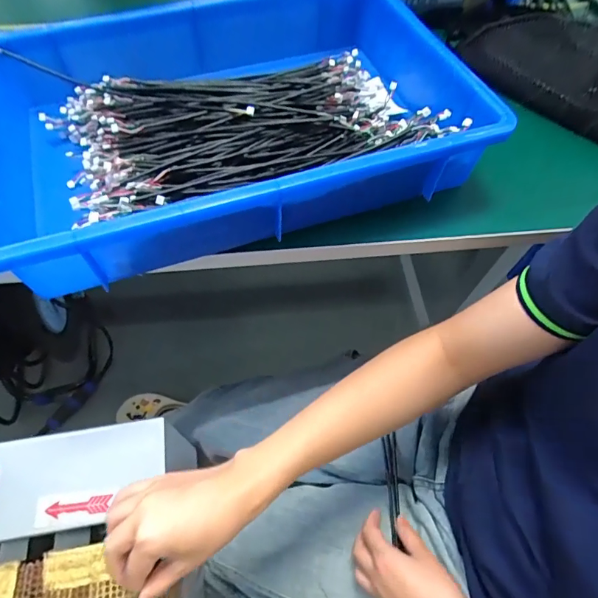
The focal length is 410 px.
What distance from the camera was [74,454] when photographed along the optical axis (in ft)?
1.270

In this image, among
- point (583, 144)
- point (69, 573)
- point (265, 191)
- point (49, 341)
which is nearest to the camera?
point (265, 191)

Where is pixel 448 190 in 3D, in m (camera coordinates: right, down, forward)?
(0.144, -0.105, 0.405)

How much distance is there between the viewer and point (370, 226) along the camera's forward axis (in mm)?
383

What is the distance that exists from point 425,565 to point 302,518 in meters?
0.153

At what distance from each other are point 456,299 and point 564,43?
0.535 m

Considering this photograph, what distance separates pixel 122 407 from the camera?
945 millimetres

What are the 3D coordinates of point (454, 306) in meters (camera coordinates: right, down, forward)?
(0.340, 0.016, 0.921)

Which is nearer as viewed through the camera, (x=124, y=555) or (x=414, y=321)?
(x=124, y=555)

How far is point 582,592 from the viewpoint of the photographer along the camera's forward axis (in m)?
0.301

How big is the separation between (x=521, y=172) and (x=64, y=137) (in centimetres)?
47.7

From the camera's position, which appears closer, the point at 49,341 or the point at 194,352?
the point at 49,341

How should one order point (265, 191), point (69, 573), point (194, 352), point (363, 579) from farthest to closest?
point (194, 352), point (363, 579), point (69, 573), point (265, 191)

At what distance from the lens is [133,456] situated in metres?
0.388

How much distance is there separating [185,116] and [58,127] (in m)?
0.140

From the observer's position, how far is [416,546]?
38.9 cm

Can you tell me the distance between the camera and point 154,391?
101.0cm

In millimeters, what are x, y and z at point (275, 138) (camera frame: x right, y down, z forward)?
(-23, -153, 392)

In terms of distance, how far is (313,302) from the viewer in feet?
3.568

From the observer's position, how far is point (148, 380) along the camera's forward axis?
1.017m

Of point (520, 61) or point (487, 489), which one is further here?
point (520, 61)

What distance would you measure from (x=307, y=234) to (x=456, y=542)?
1.095 ft

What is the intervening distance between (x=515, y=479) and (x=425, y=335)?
0.142m
